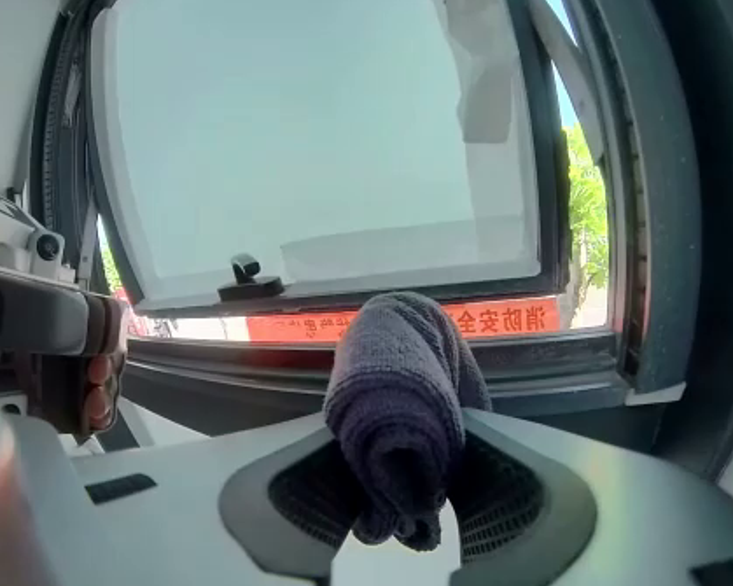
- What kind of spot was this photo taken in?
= Beside a window, looking outdoors
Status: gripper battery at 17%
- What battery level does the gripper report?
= The gripper reports a battery level of 17%.
- Estimate how far from the lens the cloth at <392, 406> is. I need it in cm. Digits only.
= 6.3
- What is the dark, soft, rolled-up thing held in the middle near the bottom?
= It is a rolled-up piece of cloth, possibly a towel.
- How far do you reckon the cloth at <392, 406> is from the point at <418, 49> (cm)? Digits only.
= 32.1
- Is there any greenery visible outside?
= Yes, green leaves can be seen outside.
